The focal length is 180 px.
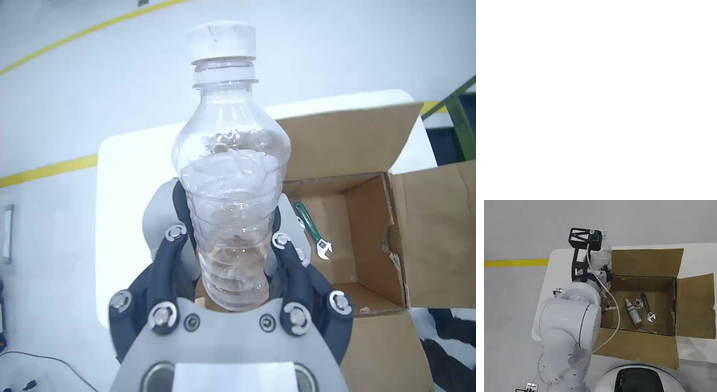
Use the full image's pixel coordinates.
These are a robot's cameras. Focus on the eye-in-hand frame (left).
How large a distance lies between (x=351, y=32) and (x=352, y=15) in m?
0.207

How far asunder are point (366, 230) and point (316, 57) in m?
1.399

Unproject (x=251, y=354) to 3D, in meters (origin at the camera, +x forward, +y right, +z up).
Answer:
(0.050, 0.006, -0.046)

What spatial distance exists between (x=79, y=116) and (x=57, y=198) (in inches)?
26.83

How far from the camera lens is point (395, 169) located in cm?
45.0

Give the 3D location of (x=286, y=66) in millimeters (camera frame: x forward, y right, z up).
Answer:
(1226, 392, 938)

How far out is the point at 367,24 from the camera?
121.6 centimetres

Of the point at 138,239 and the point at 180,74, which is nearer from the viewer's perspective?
the point at 138,239

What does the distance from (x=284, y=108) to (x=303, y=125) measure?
319 millimetres

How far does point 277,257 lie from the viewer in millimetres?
88

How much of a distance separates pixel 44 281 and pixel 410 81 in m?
2.938

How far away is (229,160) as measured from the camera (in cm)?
8.7

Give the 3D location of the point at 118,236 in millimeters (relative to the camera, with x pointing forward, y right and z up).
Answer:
(518, -336, -115)

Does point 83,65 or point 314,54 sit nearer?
point 314,54

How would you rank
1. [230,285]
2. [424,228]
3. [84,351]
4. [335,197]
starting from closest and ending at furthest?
[230,285], [424,228], [335,197], [84,351]

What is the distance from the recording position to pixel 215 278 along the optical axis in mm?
136

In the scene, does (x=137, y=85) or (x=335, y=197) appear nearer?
(x=335, y=197)

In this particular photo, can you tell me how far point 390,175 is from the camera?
30.7 cm

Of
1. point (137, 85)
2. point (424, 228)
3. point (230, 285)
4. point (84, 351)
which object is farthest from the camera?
point (137, 85)

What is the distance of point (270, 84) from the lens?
121.5cm

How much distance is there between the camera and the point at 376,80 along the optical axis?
113.1 cm

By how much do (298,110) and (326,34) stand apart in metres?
1.317

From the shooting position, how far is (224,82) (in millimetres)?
82
